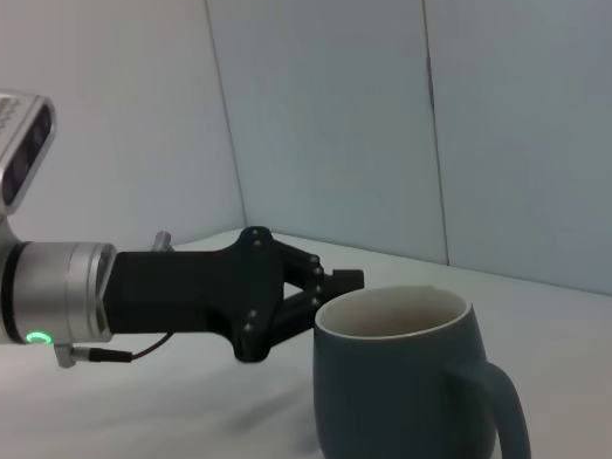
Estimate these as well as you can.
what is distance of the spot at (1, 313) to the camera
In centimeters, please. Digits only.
40.1
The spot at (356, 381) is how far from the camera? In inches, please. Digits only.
13.7
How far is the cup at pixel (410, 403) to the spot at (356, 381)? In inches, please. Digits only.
1.1
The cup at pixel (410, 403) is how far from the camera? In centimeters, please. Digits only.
34.1
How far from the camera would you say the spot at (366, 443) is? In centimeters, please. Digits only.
35.3
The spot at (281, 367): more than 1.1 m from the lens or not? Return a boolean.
False
